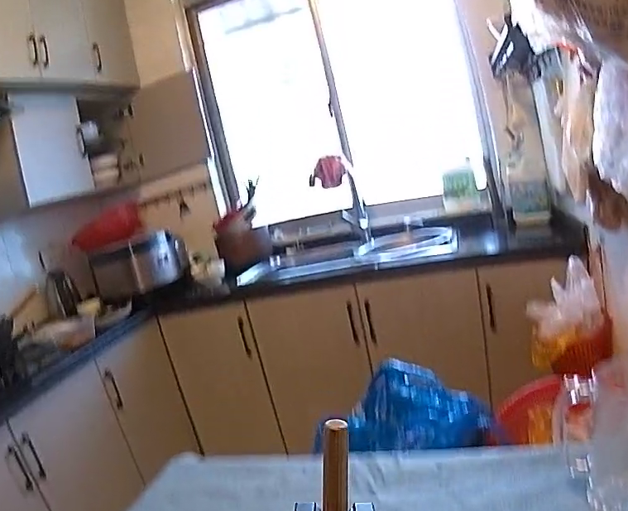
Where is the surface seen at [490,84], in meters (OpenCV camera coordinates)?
(0.652, -0.688, 1.799)

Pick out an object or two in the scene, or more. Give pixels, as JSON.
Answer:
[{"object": "glass mug", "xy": [625, 451]}]

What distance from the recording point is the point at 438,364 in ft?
4.922

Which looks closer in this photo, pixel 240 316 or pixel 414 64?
pixel 240 316

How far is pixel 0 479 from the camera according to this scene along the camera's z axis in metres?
0.958

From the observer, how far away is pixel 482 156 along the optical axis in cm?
192.0

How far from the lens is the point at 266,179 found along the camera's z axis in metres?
2.230

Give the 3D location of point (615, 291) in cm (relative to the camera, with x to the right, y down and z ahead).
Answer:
(72.0, 5.0, 107.2)

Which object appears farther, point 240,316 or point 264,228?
point 264,228

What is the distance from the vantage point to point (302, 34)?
81.93 inches

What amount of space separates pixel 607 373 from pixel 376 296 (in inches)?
42.67

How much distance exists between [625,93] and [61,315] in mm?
1900

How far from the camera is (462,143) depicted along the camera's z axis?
6.471 ft

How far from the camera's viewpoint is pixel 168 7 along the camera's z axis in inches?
81.31

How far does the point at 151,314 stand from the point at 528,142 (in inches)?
57.13

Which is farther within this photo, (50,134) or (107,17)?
(107,17)

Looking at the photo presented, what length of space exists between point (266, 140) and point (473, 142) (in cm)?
87.0

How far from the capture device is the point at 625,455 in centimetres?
40.2
